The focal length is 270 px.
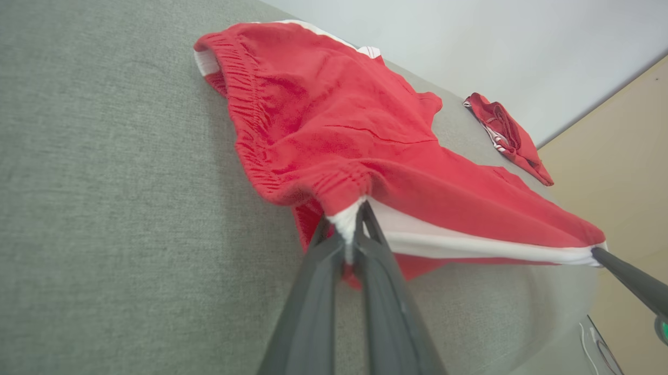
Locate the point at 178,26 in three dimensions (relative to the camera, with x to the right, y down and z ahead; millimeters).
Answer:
(-125, -130, 209)

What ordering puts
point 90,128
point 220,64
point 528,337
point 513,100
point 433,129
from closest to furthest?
1. point 90,128
2. point 220,64
3. point 528,337
4. point 433,129
5. point 513,100

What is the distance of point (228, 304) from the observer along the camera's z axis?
12.1 cm

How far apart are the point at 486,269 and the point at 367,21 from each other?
23.10 inches

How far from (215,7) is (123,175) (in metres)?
0.220

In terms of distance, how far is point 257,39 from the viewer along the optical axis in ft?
0.661

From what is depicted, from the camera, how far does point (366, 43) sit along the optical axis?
62.9cm

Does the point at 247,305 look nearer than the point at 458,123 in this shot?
Yes

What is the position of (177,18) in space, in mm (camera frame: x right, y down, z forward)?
(-130, -142, 216)

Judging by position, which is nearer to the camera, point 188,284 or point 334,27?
point 188,284

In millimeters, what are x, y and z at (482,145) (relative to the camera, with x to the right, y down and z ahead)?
(250, -70, 433)

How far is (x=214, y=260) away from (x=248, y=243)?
0.064ft

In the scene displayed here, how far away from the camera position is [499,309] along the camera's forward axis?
0.228 metres

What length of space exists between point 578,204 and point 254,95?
1.354m

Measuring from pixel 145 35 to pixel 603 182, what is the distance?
55.88 inches

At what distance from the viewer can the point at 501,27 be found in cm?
69.0

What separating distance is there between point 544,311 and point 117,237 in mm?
380

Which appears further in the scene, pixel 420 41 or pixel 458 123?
pixel 420 41

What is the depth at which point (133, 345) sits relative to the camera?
3.76 inches

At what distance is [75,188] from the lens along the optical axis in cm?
11.5

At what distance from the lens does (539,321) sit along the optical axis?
0.834 feet

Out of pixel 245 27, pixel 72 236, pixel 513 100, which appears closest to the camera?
pixel 72 236

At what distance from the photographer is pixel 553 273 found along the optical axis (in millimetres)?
325
